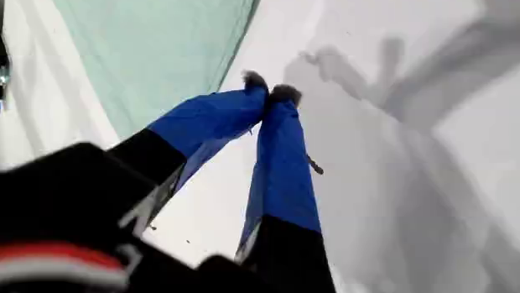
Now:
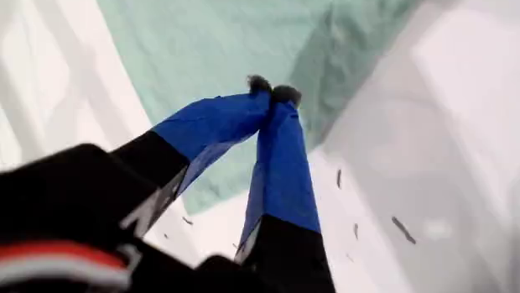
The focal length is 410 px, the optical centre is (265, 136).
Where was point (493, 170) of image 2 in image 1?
[345, 55]
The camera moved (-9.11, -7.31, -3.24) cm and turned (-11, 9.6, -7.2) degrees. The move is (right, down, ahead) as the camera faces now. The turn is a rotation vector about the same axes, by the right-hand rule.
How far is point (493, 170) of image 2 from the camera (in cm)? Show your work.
Same point in image 1: (345, 55)
Lens distortion: small
Corrected for the turn = (345, 55) rotated by (11, -9.6, 7.2) degrees = (293, -21)
Parallax in x = 293 - 493 = -200 px
Pixels from centre = 293 - 265 = 28 px
Depth = (focal length × move right - pixels from centre × move ahead) / parallax = (410 × (-9.11) - 28 × (-3.24)) / (-200) = (-3735.1 - (-90.72)) / (-200) = -3644.38 / (-200) = 18.2 cm
